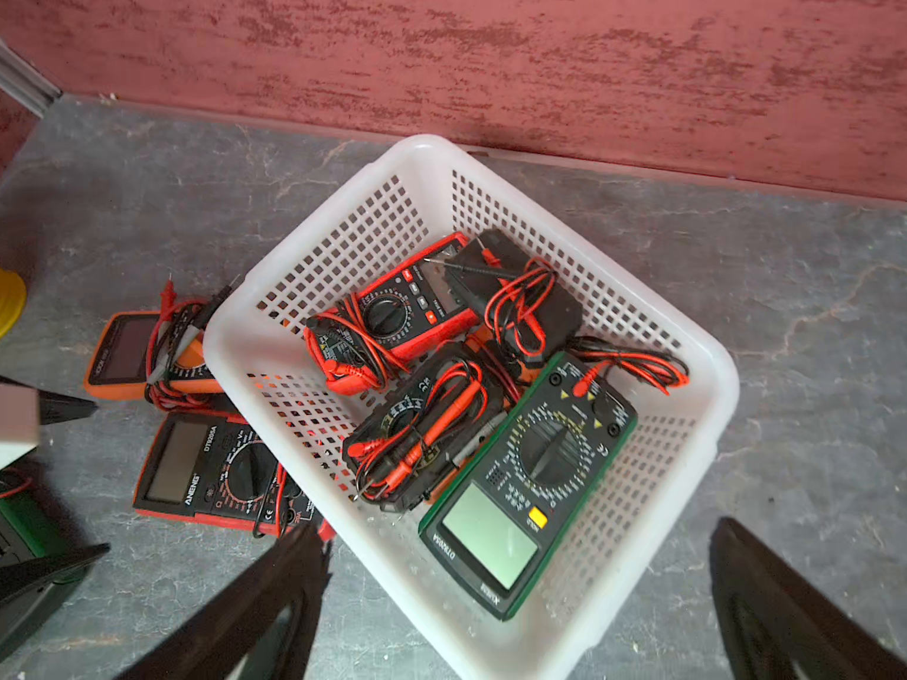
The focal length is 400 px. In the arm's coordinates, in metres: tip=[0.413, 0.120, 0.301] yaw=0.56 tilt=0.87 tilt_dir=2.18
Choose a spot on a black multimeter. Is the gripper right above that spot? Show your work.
Black multimeter: pixel (492, 530)
Where the gripper would land: (529, 516)
Error right in the image ≈ -0.026 m
Error up in the image ≈ -0.010 m
Image right, in the arm's axes = (cos(yaw), sin(yaw)) = (cos(0.56), sin(0.56)) = (0.847, 0.531)
Image up, in the arm's axes = (-sin(yaw), cos(yaw)) = (-0.531, 0.847)
Move = error right * image right + error up * image up = -0.026 * (0.847, 0.531) + (-0.010) * (-0.531, 0.847) = (-0.017, -0.022) m
New position = tip + move = (0.413, 0.120) + (-0.017, -0.022) = (0.396, 0.098) m
Length of the move = sqrt((-0.017)^2 + (-0.022)^2) = 0.028 m
Lined up (within 0.02 m)? 0.028 >= 0.02, so no
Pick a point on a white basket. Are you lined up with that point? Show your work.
White basket: pixel (425, 191)
Where the gripper would land: (529, 516)
Error right in the image ≈ -0.100 m
Error up in the image ≈ 0.274 m
Image right, in the arm's axes = (cos(yaw), sin(yaw)) = (cos(0.56), sin(0.56)) = (0.847, 0.531)
Image up, in the arm's axes = (-sin(yaw), cos(yaw)) = (-0.531, 0.847)
Move = error right * image right + error up * image up = -0.100 * (0.847, 0.531) + 0.274 * (-0.531, 0.847) = (-0.230, 0.179) m
New position = tip + move = (0.413, 0.120) + (-0.230, 0.179) = (0.183, 0.299) m
Length of the move = sqrt((-0.230)^2 + 0.179^2) = 0.291 m
Lined up (within 0.02 m)? 0.291 >= 0.02, so no
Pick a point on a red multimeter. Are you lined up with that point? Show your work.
Red multimeter: pixel (413, 312)
Where the gripper would land: (529, 516)
Error right in the image ≈ -0.103 m
Error up in the image ≈ 0.156 m
Image right, in the arm's axes = (cos(yaw), sin(yaw)) = (cos(0.56), sin(0.56)) = (0.847, 0.531)
Image up, in the arm's axes = (-sin(yaw), cos(yaw)) = (-0.531, 0.847)
Move = error right * image right + error up * image up = -0.103 * (0.847, 0.531) + 0.156 * (-0.531, 0.847) = (-0.170, 0.077) m
New position = tip + move = (0.413, 0.120) + (-0.170, 0.077) = (0.243, 0.197) m
Length of the move = sqrt((-0.170)^2 + 0.077^2) = 0.187 m
Lined up (within 0.02 m)? 0.187 >= 0.02, so no
